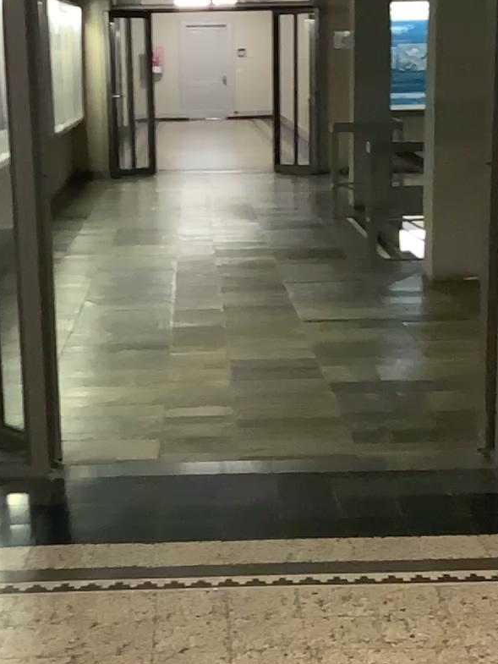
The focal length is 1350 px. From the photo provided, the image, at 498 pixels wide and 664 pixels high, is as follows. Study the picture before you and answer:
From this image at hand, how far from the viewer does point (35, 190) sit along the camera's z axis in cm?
486

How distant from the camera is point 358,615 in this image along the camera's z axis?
369 centimetres

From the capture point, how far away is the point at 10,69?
4.78m

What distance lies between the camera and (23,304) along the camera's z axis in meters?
4.87

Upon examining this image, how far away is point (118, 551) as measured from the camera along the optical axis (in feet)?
13.7

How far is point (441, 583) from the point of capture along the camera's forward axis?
390 cm

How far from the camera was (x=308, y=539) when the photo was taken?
168 inches

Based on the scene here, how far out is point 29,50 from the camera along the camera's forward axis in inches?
189
